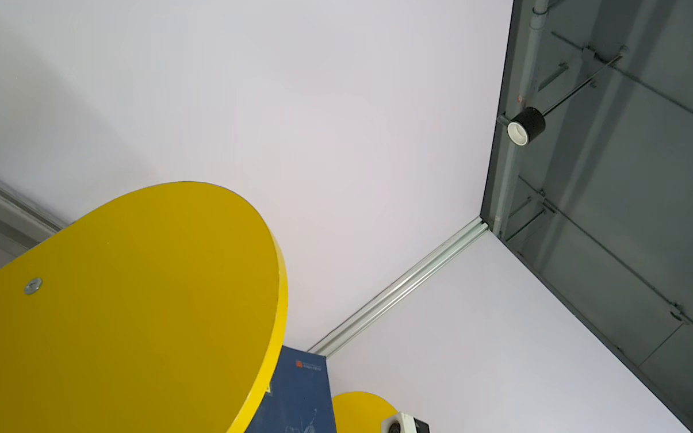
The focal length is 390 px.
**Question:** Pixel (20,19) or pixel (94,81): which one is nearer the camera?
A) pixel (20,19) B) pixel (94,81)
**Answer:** A)

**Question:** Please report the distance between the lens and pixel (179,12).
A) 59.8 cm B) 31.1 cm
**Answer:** B)

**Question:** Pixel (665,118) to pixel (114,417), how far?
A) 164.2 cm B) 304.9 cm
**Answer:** B)

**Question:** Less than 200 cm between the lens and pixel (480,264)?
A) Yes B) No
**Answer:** A)

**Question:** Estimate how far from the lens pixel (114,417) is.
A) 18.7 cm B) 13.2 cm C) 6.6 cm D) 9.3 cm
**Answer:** A)

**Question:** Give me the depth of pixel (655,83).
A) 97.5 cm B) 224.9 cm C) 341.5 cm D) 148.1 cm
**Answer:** B)

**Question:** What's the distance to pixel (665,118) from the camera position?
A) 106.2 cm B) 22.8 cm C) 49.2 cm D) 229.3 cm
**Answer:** D)

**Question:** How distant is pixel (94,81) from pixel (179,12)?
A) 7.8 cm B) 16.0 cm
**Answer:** A)

